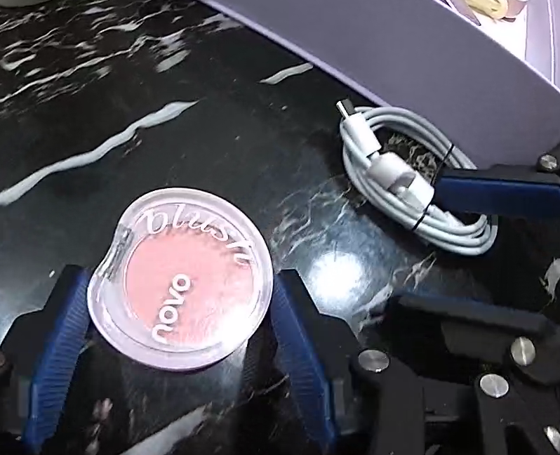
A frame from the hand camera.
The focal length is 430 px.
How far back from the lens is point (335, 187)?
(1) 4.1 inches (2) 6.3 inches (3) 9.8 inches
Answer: 2
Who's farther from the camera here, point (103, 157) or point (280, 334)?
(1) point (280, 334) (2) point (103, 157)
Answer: 2
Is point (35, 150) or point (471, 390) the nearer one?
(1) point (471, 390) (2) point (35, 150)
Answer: 1
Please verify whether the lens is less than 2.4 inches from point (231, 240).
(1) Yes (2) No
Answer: 2
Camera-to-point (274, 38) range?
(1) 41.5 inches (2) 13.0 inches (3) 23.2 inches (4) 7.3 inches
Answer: 4
